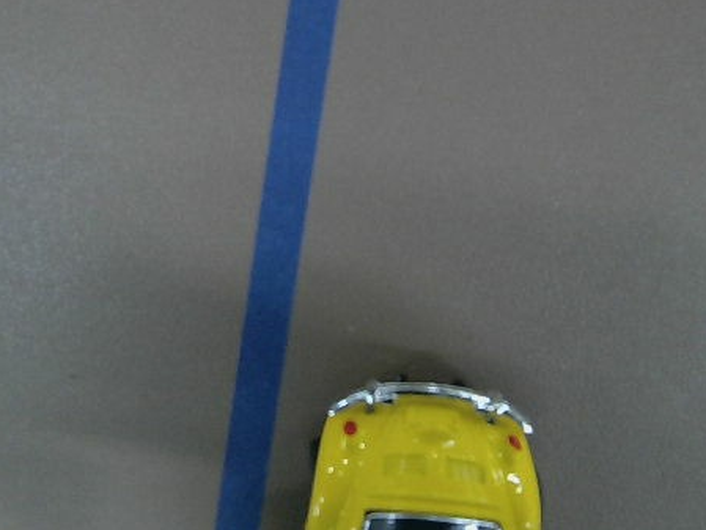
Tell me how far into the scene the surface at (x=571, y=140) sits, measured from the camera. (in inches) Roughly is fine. 6 in.
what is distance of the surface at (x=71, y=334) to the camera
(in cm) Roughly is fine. 16 cm.
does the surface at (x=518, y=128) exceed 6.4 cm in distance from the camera Yep.
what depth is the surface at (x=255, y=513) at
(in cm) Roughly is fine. 17 cm.
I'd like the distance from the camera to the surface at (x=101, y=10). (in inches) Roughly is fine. 6 in.
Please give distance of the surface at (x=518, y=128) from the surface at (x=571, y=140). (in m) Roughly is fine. 0.01 m.
